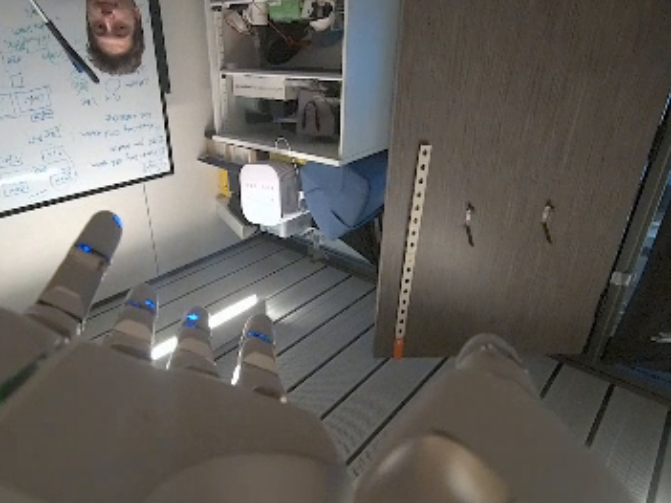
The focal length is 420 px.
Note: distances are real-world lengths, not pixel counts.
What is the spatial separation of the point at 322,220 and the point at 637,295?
1337mm

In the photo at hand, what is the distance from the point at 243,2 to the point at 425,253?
1431 mm

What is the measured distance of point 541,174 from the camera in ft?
5.074

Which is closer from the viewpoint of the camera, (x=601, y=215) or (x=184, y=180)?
(x=601, y=215)

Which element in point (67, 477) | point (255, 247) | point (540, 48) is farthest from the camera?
point (255, 247)

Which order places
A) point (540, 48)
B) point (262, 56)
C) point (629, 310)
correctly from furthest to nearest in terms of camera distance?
point (262, 56) > point (629, 310) > point (540, 48)

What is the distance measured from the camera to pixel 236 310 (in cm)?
218.9

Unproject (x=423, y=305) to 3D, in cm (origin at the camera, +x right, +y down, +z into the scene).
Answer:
(36.3, 21.6, 186.1)

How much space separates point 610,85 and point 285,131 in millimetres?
1471

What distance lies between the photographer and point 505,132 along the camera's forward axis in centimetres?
151.1

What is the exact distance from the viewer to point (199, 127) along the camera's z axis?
2491 millimetres

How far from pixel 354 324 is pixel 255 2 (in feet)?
5.102

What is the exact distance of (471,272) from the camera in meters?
1.765

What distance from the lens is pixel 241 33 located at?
7.603 ft

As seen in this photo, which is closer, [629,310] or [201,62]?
[629,310]

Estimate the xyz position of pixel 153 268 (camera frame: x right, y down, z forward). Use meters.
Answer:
(-1.153, 0.102, 2.545)

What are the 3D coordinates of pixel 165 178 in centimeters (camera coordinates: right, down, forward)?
(-101.5, -39.5, 241.8)

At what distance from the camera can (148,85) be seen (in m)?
1.971

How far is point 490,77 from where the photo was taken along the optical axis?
1.449 meters

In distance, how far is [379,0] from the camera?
5.952 feet

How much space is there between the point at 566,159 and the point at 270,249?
1960 mm

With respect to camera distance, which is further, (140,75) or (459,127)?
(140,75)

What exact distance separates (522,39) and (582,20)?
14.7 centimetres
